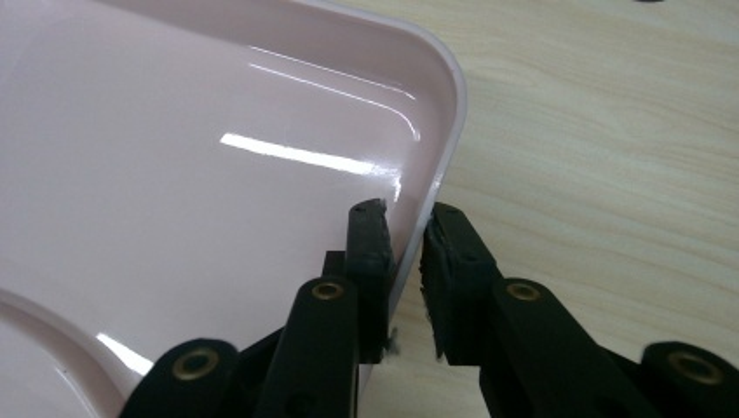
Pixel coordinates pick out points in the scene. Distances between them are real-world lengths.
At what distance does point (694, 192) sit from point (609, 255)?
1.98 inches

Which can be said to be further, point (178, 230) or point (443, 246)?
point (178, 230)

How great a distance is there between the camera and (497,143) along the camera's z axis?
198 mm

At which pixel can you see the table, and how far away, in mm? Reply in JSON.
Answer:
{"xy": [612, 157], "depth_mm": 189}

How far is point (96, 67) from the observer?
0.641 ft

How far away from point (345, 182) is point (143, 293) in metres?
0.113

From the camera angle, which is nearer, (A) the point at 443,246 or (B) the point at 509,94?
(A) the point at 443,246

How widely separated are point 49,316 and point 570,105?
0.285 metres

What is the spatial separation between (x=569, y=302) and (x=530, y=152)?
3.04 inches

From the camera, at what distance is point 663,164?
0.185 metres

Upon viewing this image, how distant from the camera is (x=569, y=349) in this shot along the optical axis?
5.8 centimetres

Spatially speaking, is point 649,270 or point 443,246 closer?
point 443,246

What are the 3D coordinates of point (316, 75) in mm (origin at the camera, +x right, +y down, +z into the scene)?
(-24, -63, 176)

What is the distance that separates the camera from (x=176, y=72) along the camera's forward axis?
18.9 cm

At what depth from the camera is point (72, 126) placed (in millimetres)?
195

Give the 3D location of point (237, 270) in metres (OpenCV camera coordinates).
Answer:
(-0.063, 0.029, 0.183)

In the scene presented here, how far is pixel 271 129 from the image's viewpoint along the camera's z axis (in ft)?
0.595

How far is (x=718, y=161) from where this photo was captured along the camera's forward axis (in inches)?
7.15
